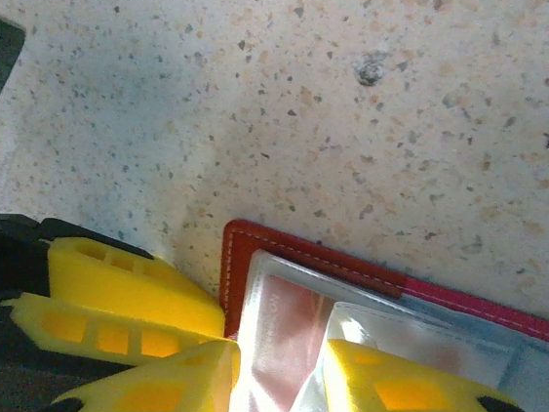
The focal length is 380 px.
Input: the surface at (191, 173) vs the surface at (42, 98), which is further away
Output: The surface at (42, 98).
Input: What's the distance to the surface at (115, 180) from the camera position, in centimeters?
Output: About 15.4 centimeters.
Input: Kindly provide the distance between the reddish credit card @ (288, 339) and the surface at (296, 301). Answer in centimeters.
Output: About 1.4 centimeters.
Input: What is the Euclidean distance between the surface at (42, 98) and the surface at (243, 55), in centimeters?
Output: About 11.0 centimeters.
Input: Determine whether the reddish credit card @ (288, 339) is located at a distance greater than 20 centimeters from the camera.
Output: No.
